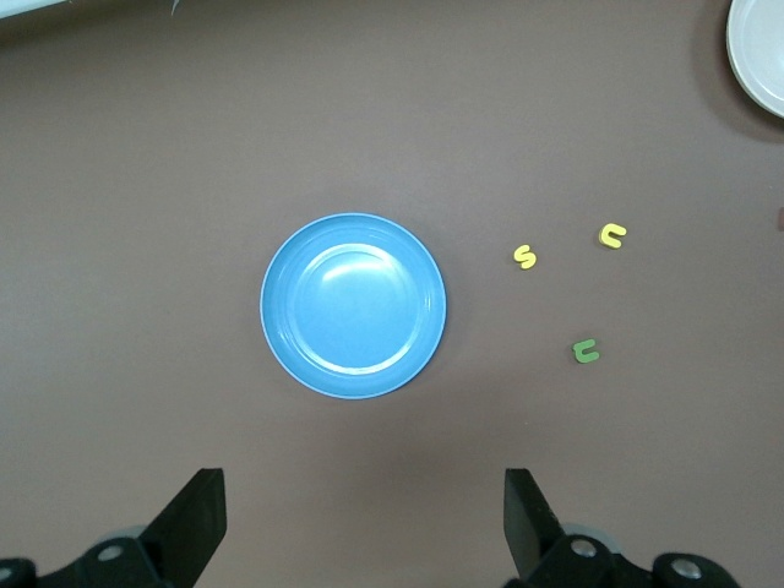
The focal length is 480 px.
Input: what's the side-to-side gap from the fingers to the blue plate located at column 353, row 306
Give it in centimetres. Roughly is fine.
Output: left: 4 cm
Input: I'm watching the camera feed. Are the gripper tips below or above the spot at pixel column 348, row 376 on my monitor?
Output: below
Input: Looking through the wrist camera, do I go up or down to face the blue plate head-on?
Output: up
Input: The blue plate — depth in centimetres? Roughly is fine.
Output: 52 cm
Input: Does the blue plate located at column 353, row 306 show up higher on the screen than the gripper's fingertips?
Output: yes
